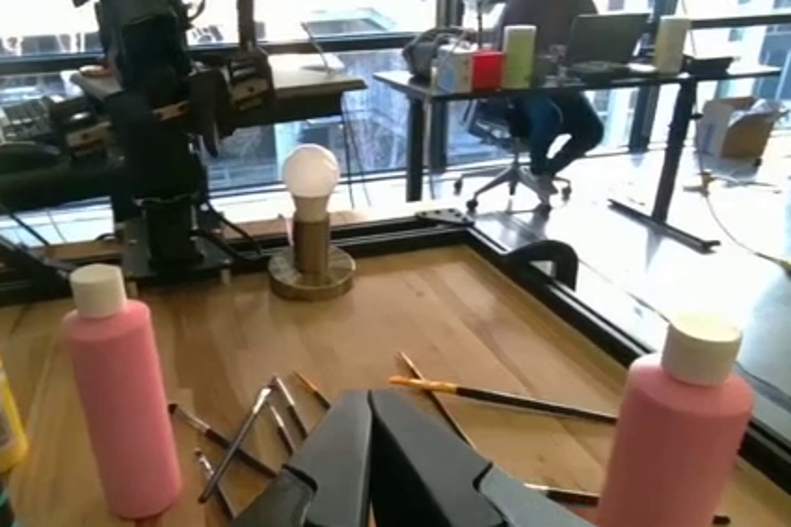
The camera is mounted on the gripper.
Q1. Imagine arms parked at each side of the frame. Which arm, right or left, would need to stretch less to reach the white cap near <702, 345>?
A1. right

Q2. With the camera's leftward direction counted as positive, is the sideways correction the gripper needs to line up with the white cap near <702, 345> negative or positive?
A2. negative

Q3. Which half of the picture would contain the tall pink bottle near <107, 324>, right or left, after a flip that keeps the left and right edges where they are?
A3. left

